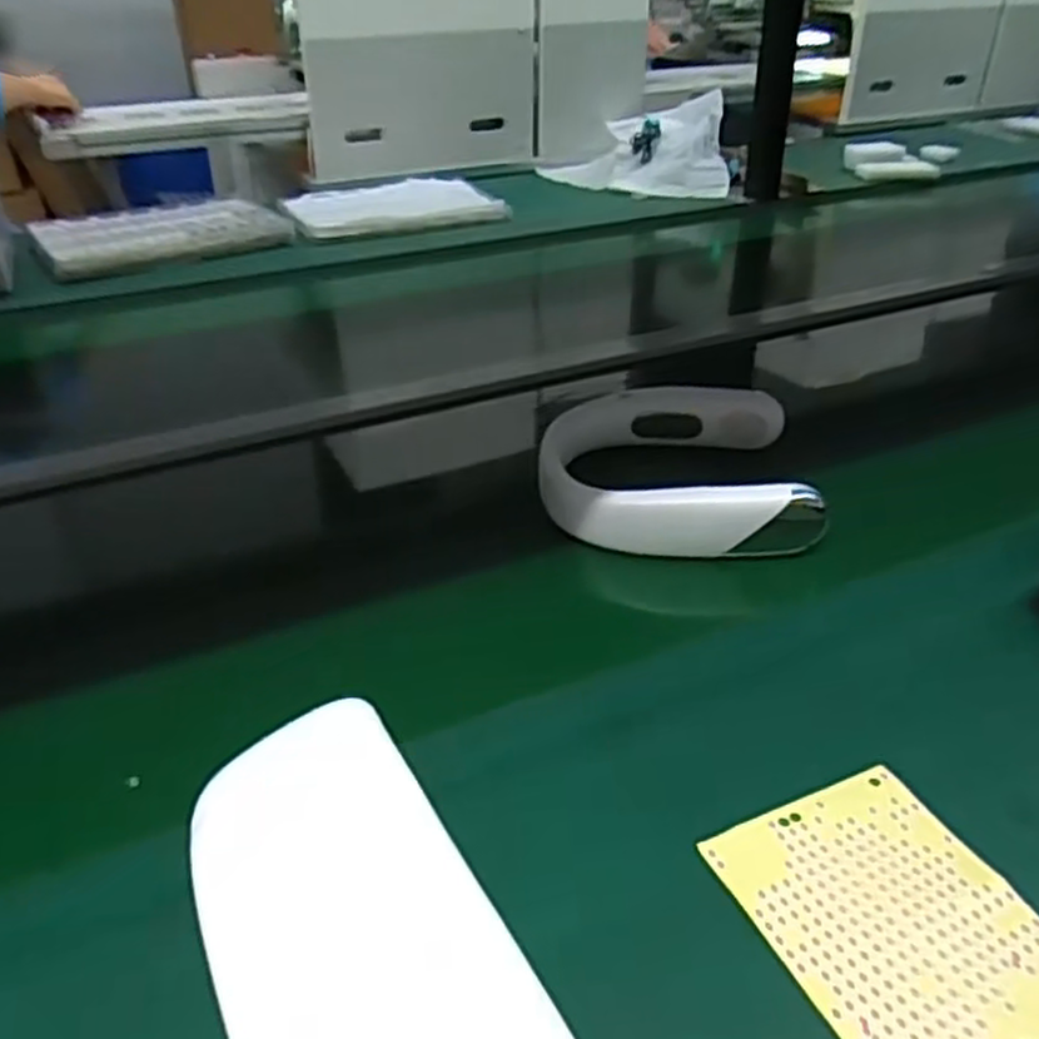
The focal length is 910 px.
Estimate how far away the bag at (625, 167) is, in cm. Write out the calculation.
Opposite edges: (536, 172), (722, 155)
Physical span ≈ 32.9 cm
Span in the image = √((722 - 536)² + (172 - 155)²) = 187 px
Depth = focal length × physical span / span in the image = 910 × 32.9 / 187 = 160.1 cm
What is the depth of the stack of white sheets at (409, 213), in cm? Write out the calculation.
Opposite edges: (290, 219), (491, 195)
Physical span ≈ 31.8 cm
Span in the image = √((491 - 290)² + (219 - 195)²) = 202 px
Depth = focal length × physical span / span in the image = 910 × 31.8 / 202 = 143.3 cm
